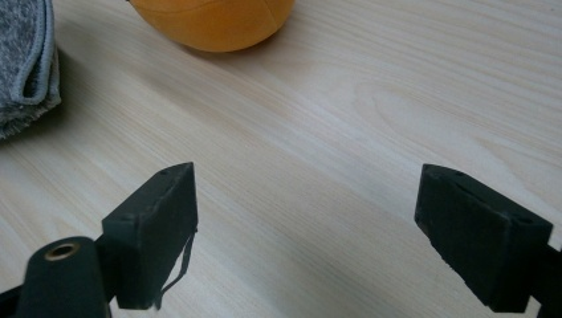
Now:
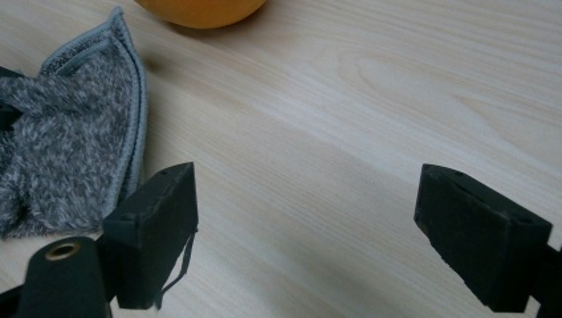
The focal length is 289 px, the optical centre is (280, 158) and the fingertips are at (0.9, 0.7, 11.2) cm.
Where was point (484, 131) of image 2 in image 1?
[508, 180]
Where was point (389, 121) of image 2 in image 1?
[406, 162]
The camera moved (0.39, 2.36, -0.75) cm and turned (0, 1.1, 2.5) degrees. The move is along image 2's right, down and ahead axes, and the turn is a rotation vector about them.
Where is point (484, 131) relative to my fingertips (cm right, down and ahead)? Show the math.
In image 1: (508, 180)
Lens distortion: small
Without the rotation = (508, 180) rotated by (0, -1.1, -2.5) degrees = (500, 170)
Disparity in y = 170 - 131 = 39 px
Pixels from centre = 170 - 158 = 12 px
Depth = (focal length * move down - pixels from centre * move ahead) / disparity = (289 * 2.36 - 12 * (-0.75)) / 39 = (682.04 - (-9)) / 39 = 691.04 / 39 = 17.7 cm
Right of the camera = (x - centre x) * depth / focal length = (484 - 280) * 17.7 / 289 = 12.5 cm
Down from the camera = (y - centre y) * depth / focal length = (131 - 158) * 17.7 / 289 = -1.7 cm
Offset = (right, down, depth) - fingertips = (12.5, -1.7, 17.7) - (0.9, 0.7, 11.2) = (11.6, -2.4, 6.5) cm
Would closing now pinch that exact spot? no
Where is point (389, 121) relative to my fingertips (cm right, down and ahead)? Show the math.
In image 1: (406, 162)
Lens distortion: small
Without the rotation = (406, 162) rotated by (0, -1.1, -2.5) degrees = (400, 157)
Disparity in y = 157 - 121 = 36 px
Pixels from centre = 157 - 158 = -1 px
Depth = (focal length * move down - pixels from centre * move ahead) / disparity = (289 * 2.36 - (-1) * (-0.75)) / 36 = (682.04 - 0.75) / 36 = 681.29 / 36 = 18.9 cm
Right of the camera = (x - centre x) * depth / focal length = (389 - 280) * 18.9 / 289 = 7.1 cm
Down from the camera = (y - centre y) * depth / focal length = (121 - 158) * 18.9 / 289 = -2.4 cm
Offset = (right, down, depth) - fingertips = (7.1, -2.4, 18.9) - (0.9, 0.7, 11.2) = (6.2, -3.1, 7.7) cm
Would closing now pinch that exact spot? no
